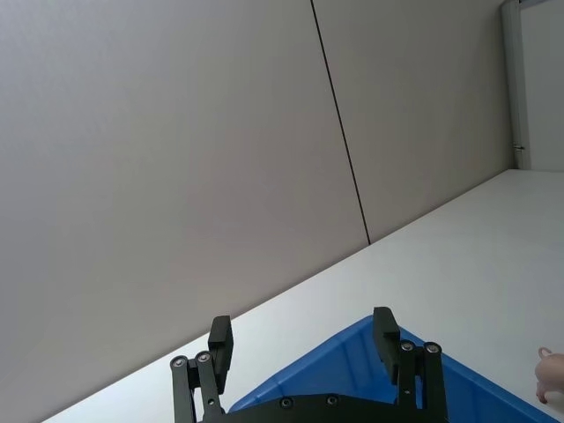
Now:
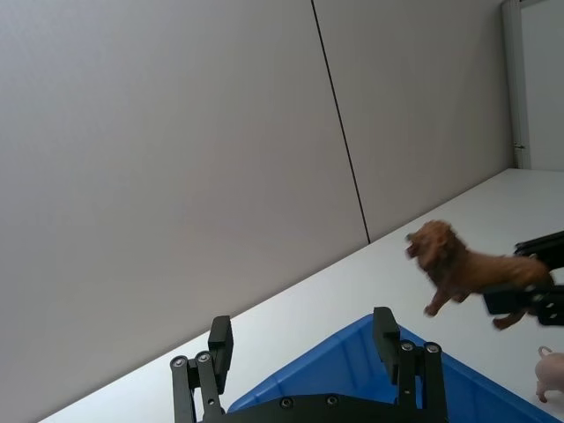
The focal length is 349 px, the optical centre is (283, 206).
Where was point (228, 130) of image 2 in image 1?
[228, 132]
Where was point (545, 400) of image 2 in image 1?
[545, 401]
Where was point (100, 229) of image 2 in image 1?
[101, 231]
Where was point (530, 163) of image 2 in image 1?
[531, 164]
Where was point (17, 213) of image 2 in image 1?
[18, 215]
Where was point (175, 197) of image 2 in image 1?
[176, 199]
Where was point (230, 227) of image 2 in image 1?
[230, 228]
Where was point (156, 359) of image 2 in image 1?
[157, 360]
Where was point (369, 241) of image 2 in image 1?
[369, 242]
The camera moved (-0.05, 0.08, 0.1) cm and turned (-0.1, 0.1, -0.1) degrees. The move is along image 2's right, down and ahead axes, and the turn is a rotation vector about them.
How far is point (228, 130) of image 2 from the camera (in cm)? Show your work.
Same point in image 1: (228, 132)
Lens distortion: small
With the camera's turn undone = (228, 132) rotated by (0.1, -0.1, 0.1) degrees = (227, 131)
Shift in x = 227 - 228 = -1 px, too small to triangulate
Depth ≈ 50.8 cm
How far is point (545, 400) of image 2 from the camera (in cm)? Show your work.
Same point in image 1: (545, 401)
Lens distortion: small
With the camera's turn undone = (545, 401) rotated by (0.1, -0.1, 0.1) degrees = (543, 400)
Shift in x = 543 - 545 = -2 px, too small to triangulate
Depth ≈ 29.5 cm
